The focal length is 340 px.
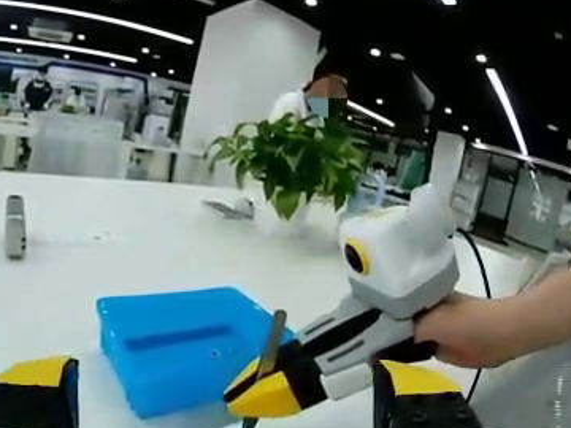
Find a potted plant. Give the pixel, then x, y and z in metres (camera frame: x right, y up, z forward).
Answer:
(294,159), at (0.020, 0.119, 0.726)

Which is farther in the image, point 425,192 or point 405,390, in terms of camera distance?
point 425,192

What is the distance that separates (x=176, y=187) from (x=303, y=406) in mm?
1070

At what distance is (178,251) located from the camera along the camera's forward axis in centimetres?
59.7

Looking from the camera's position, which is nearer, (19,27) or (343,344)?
(343,344)

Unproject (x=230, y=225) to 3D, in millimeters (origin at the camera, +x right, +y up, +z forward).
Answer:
(-139, -31, 845)

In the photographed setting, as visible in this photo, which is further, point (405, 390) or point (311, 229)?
point (311, 229)

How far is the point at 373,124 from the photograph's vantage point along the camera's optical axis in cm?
487.5

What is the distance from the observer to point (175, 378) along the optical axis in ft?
0.735

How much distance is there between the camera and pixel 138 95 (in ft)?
15.083

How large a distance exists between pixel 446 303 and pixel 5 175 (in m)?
1.095

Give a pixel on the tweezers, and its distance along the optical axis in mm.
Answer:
(273,343), 216 mm

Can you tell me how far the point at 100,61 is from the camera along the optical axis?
4.240 metres

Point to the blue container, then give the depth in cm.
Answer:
(164, 349), 30.6 cm

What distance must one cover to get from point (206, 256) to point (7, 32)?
5.655 metres

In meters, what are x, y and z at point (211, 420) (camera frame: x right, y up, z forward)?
(-0.055, -0.178, 0.242)

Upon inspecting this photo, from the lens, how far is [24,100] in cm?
370.1

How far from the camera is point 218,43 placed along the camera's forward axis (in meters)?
3.253

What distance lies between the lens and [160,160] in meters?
3.755

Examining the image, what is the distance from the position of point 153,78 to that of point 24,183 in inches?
182.70
